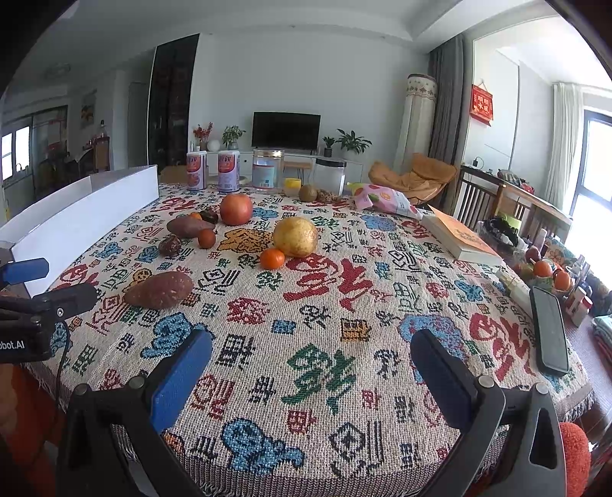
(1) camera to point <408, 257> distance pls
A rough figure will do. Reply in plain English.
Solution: Point <408, 257> is at a depth of 0.4 metres.
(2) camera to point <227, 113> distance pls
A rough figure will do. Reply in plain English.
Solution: Point <227, 113> is at a depth of 2.6 metres.
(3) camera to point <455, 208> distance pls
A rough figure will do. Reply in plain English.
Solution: Point <455, 208> is at a depth of 2.1 metres.
